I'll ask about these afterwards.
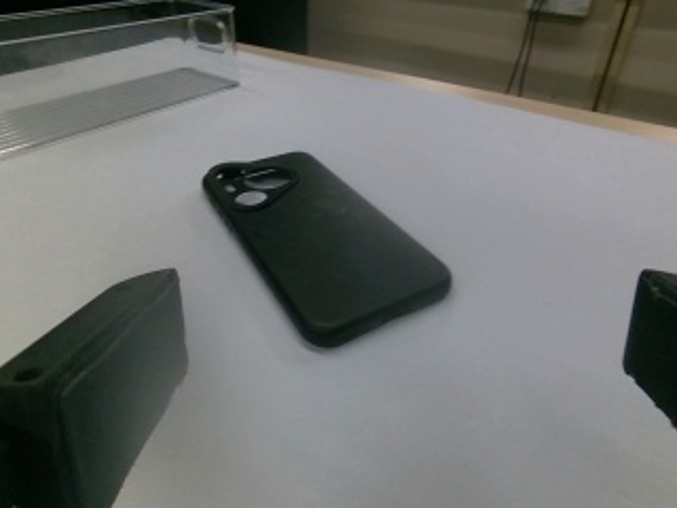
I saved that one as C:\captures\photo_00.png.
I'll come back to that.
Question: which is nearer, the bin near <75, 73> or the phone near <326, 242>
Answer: Going with the phone.

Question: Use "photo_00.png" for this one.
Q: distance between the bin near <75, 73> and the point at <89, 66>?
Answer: Around 1.3 centimetres.

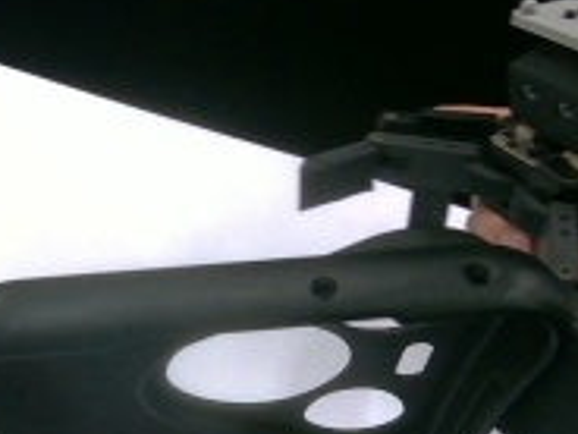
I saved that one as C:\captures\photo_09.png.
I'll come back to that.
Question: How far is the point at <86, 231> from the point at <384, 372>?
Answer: I'd say 34.5 centimetres.

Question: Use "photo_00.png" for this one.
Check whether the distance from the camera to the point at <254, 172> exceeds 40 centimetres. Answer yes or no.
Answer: No

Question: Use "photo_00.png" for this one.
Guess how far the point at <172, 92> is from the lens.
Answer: It's 42.5 centimetres away.

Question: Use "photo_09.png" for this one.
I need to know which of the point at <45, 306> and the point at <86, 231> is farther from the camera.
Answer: The point at <86, 231> is further away.

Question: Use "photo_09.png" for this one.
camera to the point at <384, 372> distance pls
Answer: 9.3 centimetres from the camera.

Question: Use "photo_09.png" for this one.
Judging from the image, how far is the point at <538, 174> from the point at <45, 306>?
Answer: The distance is about 25.9 centimetres.

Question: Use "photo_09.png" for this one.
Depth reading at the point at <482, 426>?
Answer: The point at <482, 426> sits about 9.5 centimetres away.

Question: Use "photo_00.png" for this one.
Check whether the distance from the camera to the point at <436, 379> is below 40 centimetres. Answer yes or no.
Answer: Yes

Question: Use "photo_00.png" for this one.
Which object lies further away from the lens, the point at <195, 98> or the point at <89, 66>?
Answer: Probably the point at <195, 98>.

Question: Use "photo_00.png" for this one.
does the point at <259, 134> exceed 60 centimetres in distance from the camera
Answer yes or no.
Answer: No

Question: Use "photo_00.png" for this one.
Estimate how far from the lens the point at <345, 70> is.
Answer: About 57.6 centimetres from the camera.

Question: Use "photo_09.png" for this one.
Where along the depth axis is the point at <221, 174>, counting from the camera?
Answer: That's 51.6 centimetres.

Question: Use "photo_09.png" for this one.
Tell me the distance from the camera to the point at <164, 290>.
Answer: Around 7.8 centimetres.

